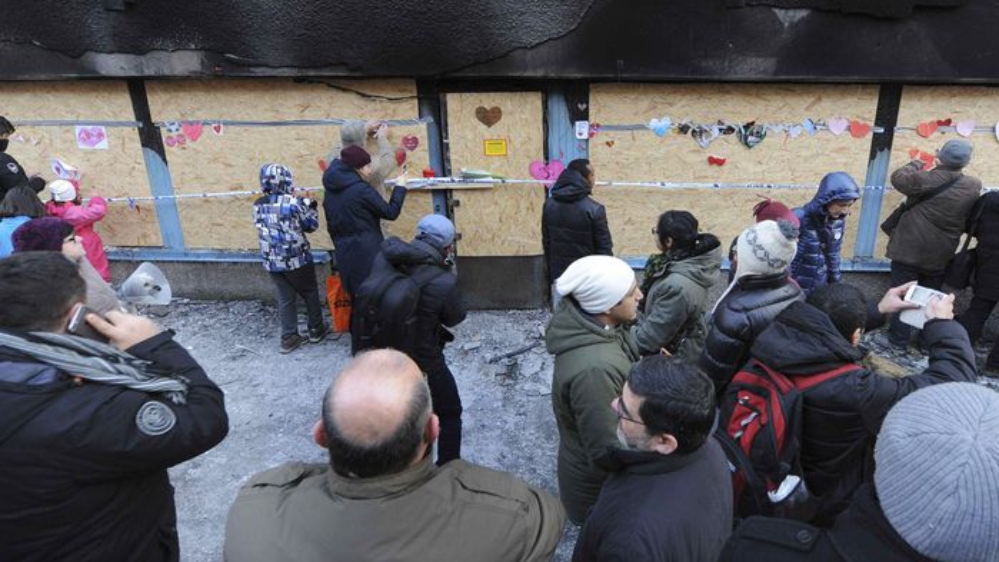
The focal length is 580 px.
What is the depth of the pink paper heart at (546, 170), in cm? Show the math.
Endpoints: (528, 168), (564, 168)
Real span ~ 38.5 cm
Apparent span = 564 - 528 = 36 px
Depth = focal length * real span / apparent span = 580 * 38.5 / 36 = 620.3 cm
